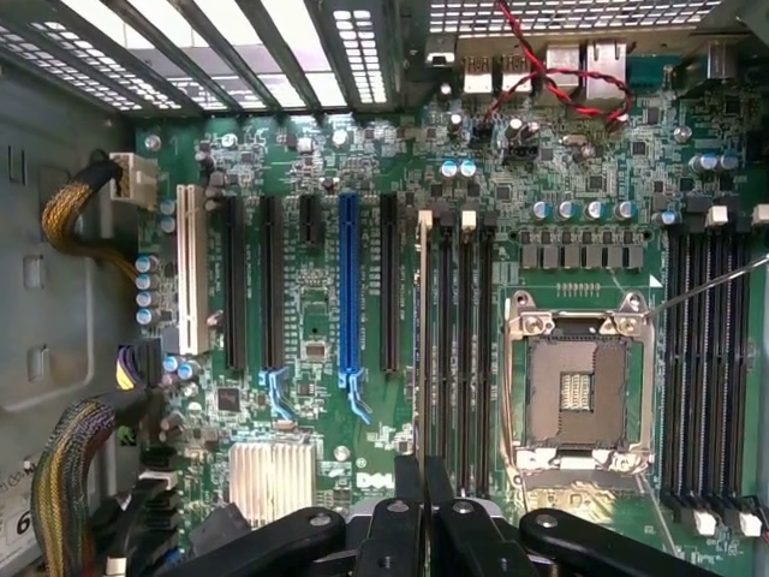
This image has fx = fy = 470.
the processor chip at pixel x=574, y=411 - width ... 48 mm
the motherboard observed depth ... 244 mm
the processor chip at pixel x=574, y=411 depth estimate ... 243 mm
